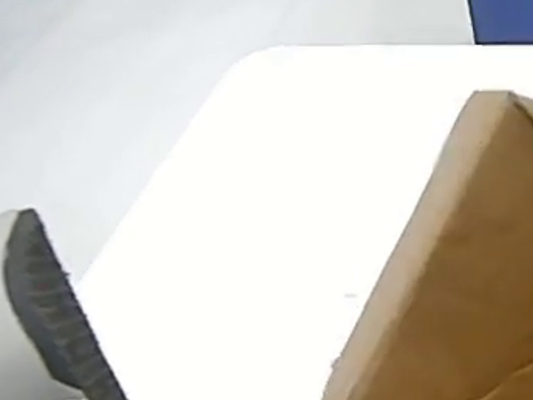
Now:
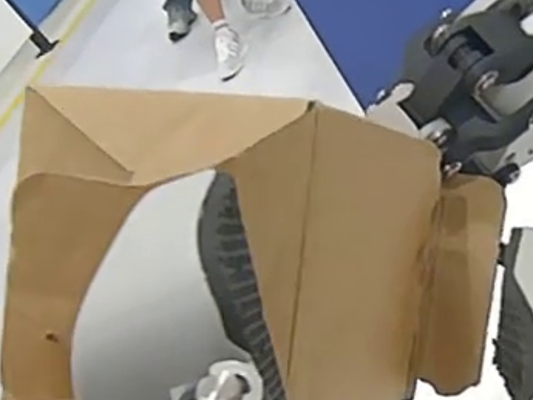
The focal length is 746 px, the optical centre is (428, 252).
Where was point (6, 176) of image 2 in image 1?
out of view
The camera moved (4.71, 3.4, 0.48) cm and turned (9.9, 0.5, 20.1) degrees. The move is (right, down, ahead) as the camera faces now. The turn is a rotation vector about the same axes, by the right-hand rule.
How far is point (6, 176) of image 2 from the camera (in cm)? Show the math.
In image 1: out of view, so can't triangulate
Depth: about 315.6 cm
